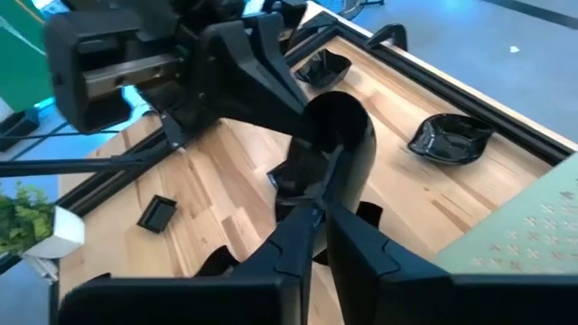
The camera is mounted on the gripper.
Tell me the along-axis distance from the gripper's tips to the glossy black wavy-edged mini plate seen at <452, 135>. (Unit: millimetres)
304 mm

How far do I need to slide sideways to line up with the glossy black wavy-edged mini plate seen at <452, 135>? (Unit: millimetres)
right: 212 mm

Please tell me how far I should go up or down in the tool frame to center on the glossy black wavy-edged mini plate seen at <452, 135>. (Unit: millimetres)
down: 53 mm

